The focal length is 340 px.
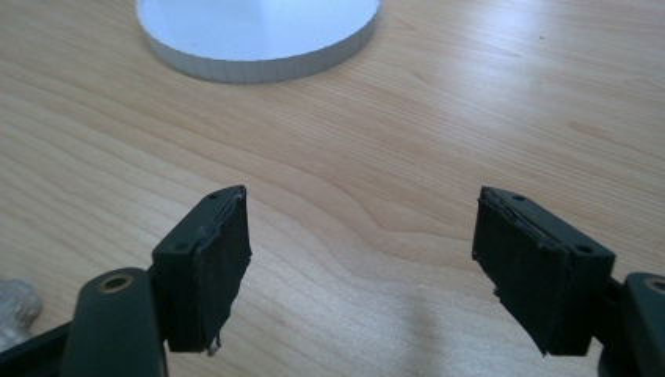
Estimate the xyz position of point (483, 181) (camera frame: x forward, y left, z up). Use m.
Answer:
(0.164, -0.074, 0.004)

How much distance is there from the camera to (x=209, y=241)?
0.230 ft

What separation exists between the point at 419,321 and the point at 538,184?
0.092m

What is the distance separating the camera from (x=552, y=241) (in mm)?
70

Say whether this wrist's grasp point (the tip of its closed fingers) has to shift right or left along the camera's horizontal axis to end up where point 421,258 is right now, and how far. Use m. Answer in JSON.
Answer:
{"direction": "right", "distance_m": 0.028}

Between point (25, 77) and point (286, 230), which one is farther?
point (25, 77)

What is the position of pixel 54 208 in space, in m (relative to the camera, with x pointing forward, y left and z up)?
(0.153, 0.125, -0.008)

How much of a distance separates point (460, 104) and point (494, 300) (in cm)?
11.2

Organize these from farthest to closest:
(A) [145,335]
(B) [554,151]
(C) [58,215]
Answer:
1. (B) [554,151]
2. (C) [58,215]
3. (A) [145,335]

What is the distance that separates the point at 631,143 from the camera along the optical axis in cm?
17.9

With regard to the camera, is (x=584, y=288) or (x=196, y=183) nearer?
(x=584, y=288)

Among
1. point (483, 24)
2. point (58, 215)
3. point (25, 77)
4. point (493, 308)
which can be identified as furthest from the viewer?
point (483, 24)

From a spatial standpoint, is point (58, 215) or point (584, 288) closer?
point (584, 288)

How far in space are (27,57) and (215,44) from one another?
0.125m

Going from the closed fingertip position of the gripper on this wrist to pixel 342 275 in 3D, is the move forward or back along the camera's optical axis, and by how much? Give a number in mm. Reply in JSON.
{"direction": "forward", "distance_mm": 24}

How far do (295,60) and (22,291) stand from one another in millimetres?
163

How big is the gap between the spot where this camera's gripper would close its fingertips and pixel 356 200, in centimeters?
4.4

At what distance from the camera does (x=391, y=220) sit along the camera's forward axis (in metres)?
0.151

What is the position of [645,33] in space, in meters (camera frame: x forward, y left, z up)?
(0.239, -0.221, 0.109)

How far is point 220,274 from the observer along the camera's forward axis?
2.96 inches

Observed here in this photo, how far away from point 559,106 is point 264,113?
0.555 feet

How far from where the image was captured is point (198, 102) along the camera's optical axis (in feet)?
0.634

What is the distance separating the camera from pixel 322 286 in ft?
0.438

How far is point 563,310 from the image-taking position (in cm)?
6.6

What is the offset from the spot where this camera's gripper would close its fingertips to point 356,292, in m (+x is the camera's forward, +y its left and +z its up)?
(0.020, -0.001, -0.032)

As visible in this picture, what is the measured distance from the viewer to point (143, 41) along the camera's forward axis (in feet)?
0.747
